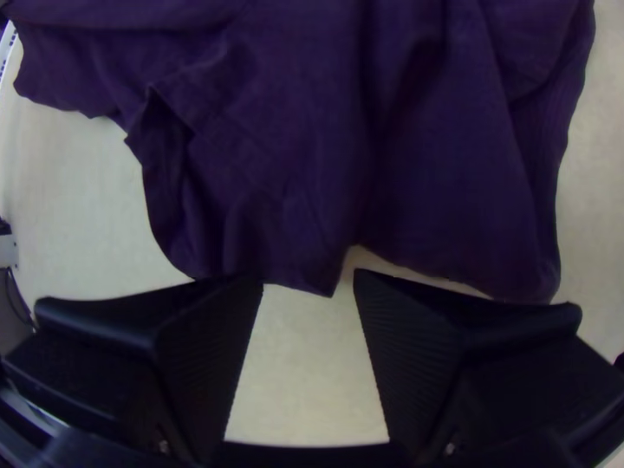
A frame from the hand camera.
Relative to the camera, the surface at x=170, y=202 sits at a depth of 134 mm.
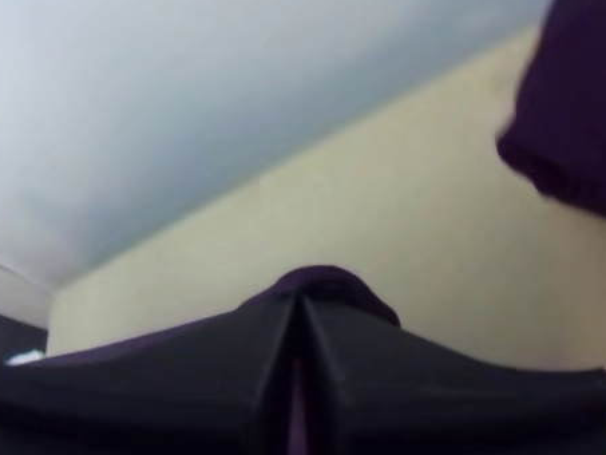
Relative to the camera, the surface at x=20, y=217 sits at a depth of 847 mm.
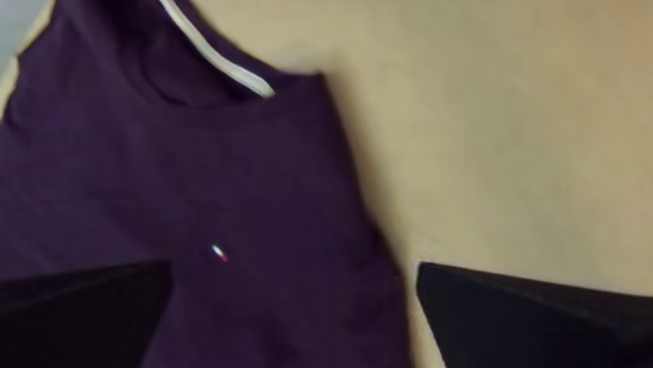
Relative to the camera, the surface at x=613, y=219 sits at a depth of 194 mm.
